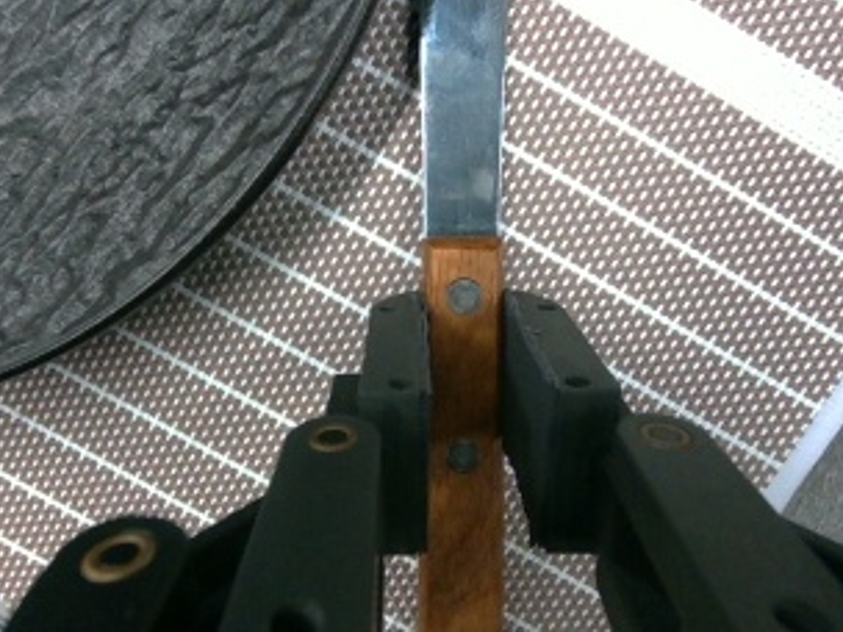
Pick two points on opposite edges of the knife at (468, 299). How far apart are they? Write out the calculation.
True span: about 1.0 cm
Edges: (428, 299), (500, 299)
Apparent span = 500 - 428 = 72 px
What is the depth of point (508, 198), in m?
0.10
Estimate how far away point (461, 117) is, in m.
0.08
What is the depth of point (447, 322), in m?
0.09
